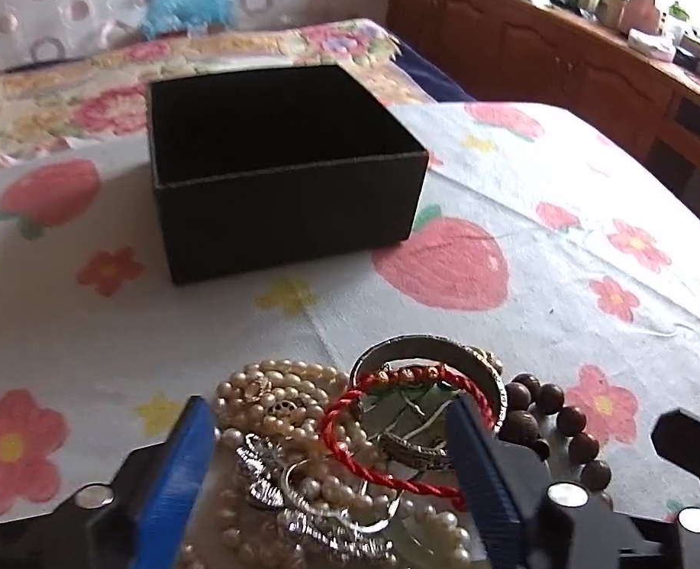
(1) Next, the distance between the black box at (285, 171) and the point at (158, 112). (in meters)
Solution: 0.126
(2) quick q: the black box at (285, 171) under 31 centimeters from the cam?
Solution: yes
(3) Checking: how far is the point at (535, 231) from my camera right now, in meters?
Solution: 0.281
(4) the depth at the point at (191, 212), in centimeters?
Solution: 18.7
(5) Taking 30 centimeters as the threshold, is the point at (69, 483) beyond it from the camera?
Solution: no
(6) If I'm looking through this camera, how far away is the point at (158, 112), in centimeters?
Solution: 25.7
